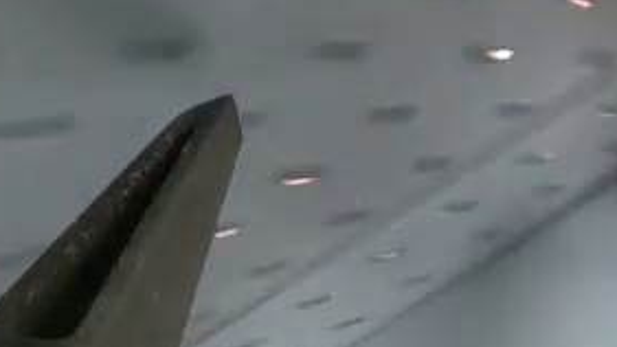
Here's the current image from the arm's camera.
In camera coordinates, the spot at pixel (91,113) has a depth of 13.9 centimetres.
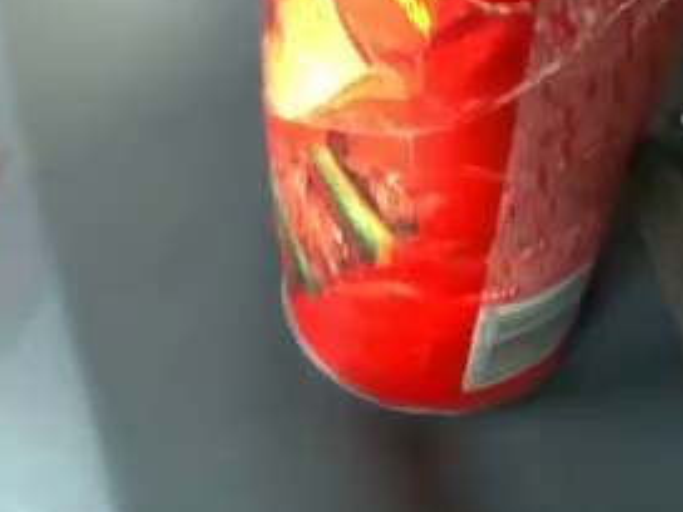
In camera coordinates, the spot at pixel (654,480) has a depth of 20.0 centimetres.
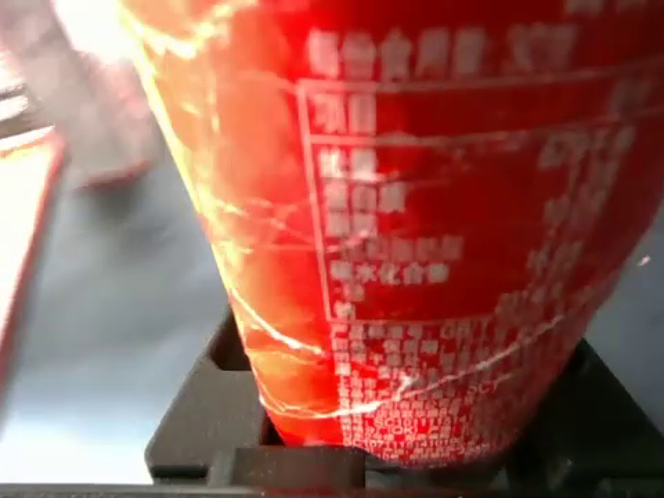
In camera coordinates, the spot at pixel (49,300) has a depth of 26.6 centimetres.
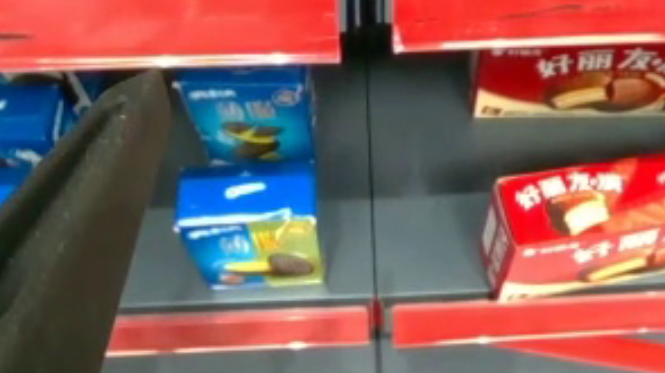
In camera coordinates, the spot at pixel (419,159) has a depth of 69.0 centimetres.
